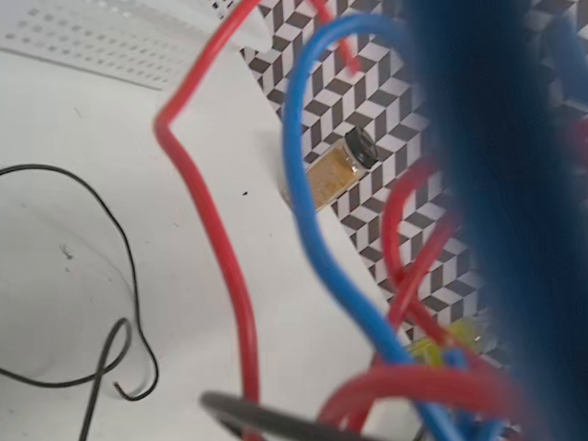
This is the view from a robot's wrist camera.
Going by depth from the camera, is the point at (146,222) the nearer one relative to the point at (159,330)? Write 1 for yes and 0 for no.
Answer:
0
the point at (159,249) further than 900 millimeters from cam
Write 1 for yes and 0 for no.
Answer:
0
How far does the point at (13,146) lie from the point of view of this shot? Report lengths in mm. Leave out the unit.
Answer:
348
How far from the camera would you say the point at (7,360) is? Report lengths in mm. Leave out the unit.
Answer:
260
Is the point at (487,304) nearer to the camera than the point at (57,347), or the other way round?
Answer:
point at (487,304)
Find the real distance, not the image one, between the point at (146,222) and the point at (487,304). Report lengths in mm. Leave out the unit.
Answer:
376
